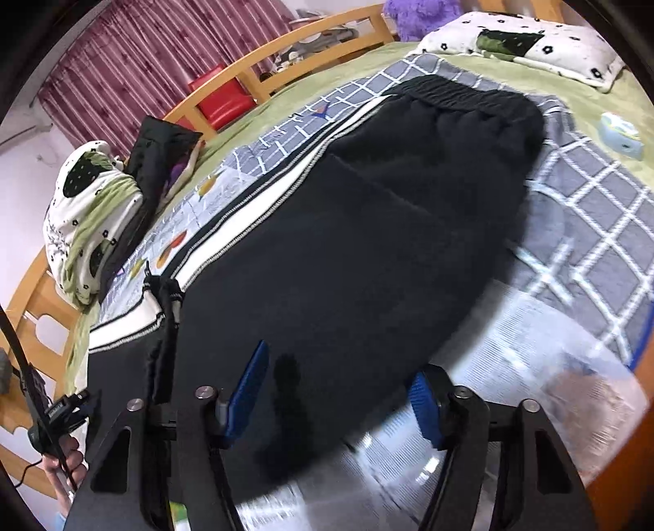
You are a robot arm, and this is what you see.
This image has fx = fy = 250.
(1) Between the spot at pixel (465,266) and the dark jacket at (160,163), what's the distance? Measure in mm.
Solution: 857 millimeters.
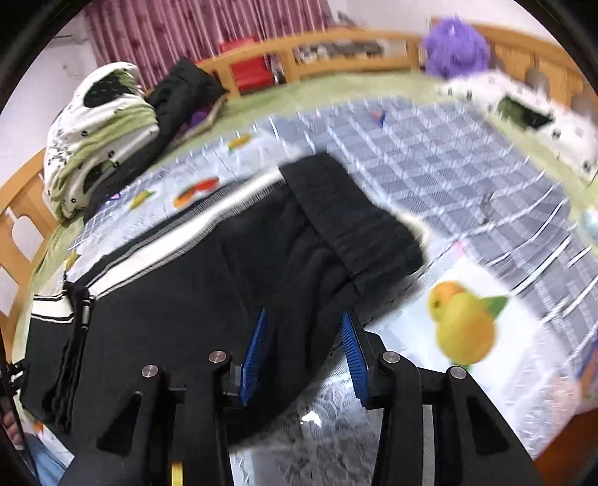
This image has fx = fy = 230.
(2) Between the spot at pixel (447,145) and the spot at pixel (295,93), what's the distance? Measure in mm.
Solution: 642 millimeters.
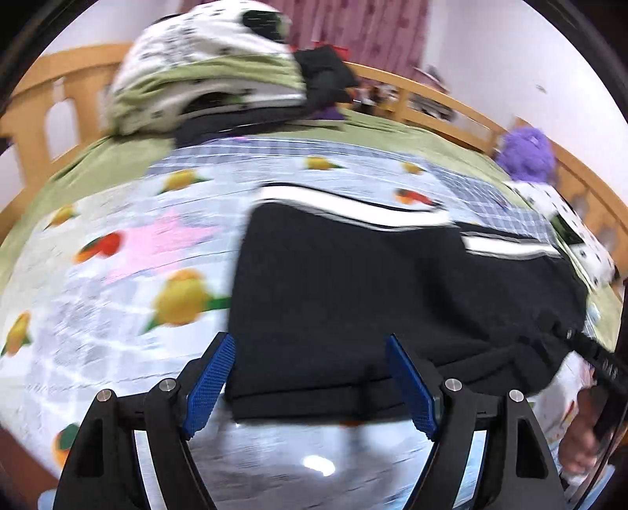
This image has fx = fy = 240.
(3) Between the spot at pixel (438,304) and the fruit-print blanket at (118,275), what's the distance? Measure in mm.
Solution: 323 millimeters.
